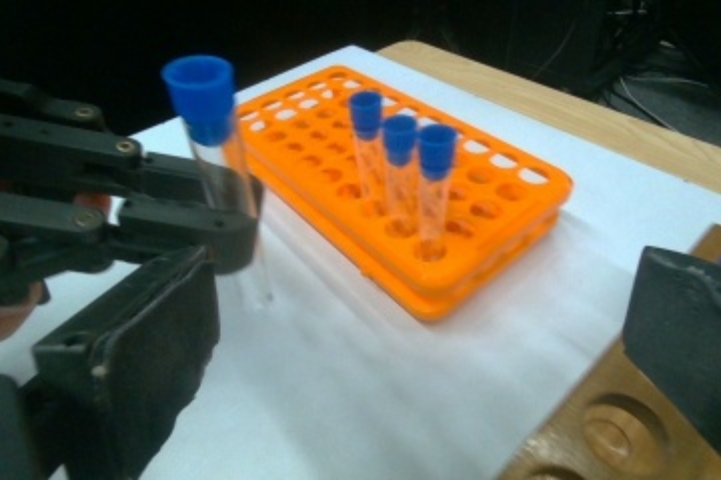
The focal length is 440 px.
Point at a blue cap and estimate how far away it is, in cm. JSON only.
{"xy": [197, 75], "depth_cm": 11.1}
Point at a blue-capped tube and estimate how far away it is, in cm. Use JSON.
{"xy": [437, 135], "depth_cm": 17.8}
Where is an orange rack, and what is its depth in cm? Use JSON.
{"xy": [509, 189], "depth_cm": 26.2}
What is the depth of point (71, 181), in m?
0.147
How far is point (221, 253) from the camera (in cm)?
13.8
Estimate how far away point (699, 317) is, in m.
0.072
